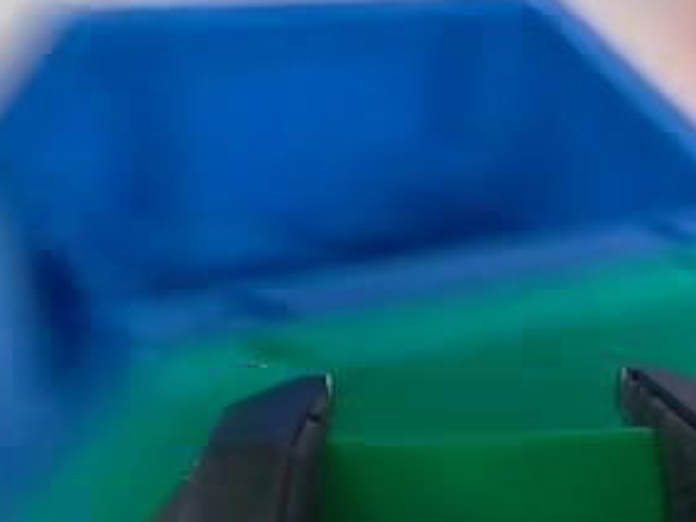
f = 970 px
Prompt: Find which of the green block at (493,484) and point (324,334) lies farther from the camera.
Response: Point (324,334) is the more distant one.

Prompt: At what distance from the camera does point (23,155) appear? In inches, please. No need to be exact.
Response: About 10 in.

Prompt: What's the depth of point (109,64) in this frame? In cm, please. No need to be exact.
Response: I'd estimate 24 cm.

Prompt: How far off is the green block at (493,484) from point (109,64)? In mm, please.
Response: 184 mm

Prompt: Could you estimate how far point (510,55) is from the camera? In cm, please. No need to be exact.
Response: Looks like 28 cm.

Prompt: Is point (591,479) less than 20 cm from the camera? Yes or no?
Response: Yes

